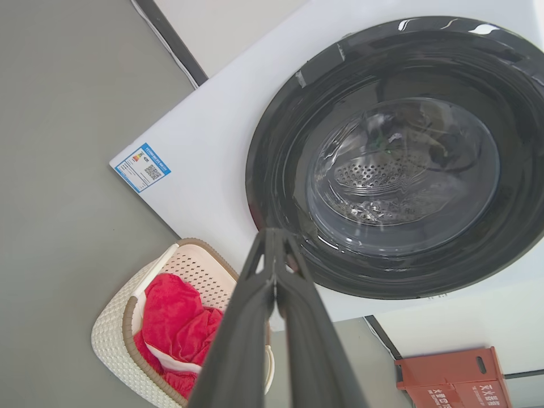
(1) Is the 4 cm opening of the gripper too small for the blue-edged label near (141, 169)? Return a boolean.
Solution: true
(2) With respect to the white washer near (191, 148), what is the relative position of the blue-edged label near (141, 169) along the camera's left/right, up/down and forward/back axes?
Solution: left 12.0 cm, down 3.3 cm, forward 5.4 cm
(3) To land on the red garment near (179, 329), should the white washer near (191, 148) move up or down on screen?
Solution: down
